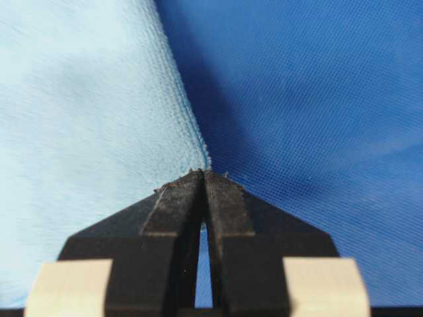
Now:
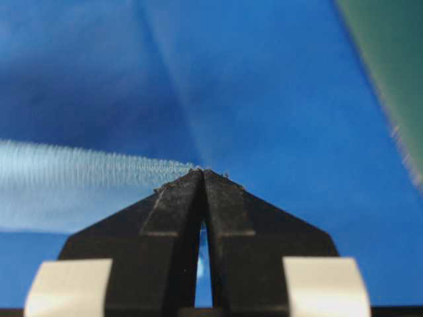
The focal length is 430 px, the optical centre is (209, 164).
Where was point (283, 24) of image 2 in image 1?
out of view
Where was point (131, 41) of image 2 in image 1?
out of view
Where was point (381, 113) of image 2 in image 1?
out of view
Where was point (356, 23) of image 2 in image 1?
out of view
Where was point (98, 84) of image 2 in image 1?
out of view
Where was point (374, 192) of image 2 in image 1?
out of view
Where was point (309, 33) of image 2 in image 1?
out of view
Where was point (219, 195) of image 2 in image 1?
on the gripper
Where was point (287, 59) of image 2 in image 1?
out of view
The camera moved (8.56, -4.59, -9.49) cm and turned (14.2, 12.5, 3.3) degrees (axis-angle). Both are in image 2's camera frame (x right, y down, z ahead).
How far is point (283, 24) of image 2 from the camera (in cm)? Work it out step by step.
In image 1: out of view, so can't triangulate
Depth by eye ≈ 35.8 cm
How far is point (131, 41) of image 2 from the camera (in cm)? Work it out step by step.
In image 1: out of view, so can't triangulate
Depth by eye ≈ 33.4 cm
